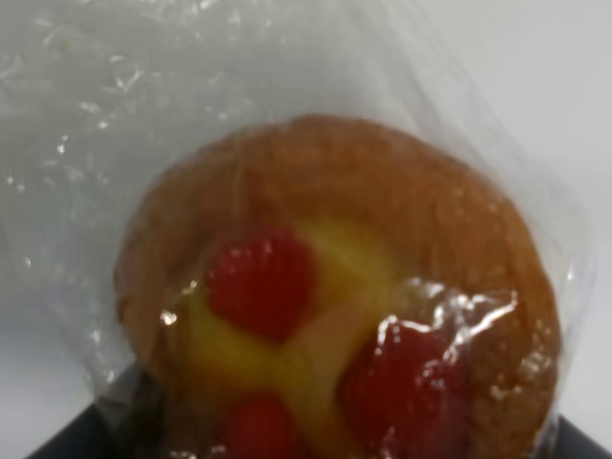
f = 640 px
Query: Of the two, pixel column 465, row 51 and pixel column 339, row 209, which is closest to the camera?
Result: pixel column 339, row 209
